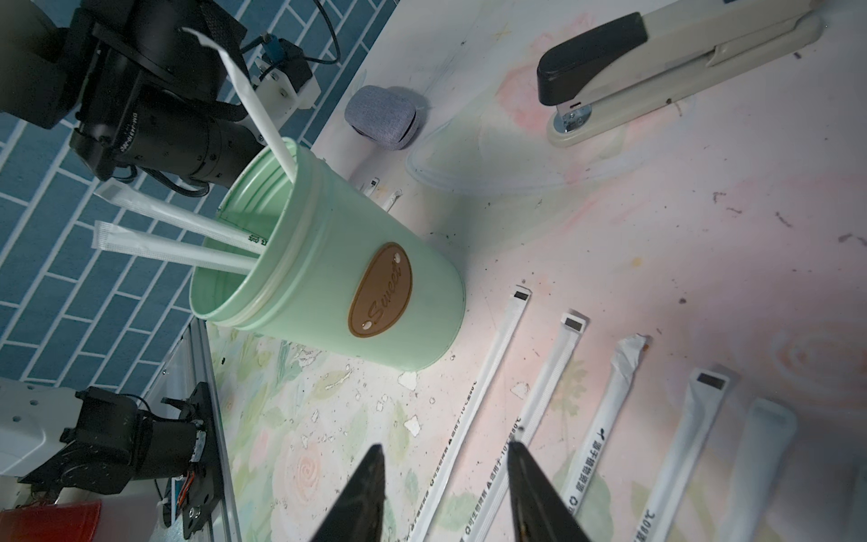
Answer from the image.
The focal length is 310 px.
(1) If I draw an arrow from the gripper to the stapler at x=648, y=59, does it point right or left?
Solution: right
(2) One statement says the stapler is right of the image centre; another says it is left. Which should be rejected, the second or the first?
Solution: the second
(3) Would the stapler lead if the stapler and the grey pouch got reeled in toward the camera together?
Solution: yes
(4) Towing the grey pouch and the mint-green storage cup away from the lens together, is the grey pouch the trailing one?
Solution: no
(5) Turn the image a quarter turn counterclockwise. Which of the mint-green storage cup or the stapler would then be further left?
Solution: the stapler
